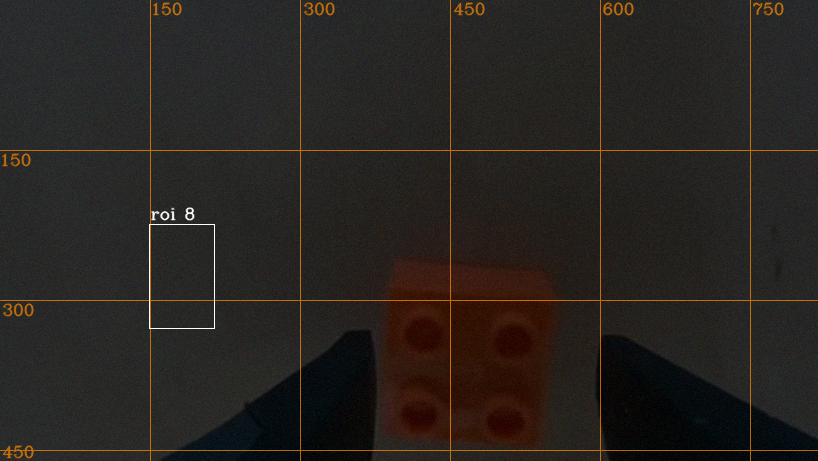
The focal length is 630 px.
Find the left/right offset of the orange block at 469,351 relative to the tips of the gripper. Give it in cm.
0.3 cm to the left.
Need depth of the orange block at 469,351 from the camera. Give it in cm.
11.4 cm.
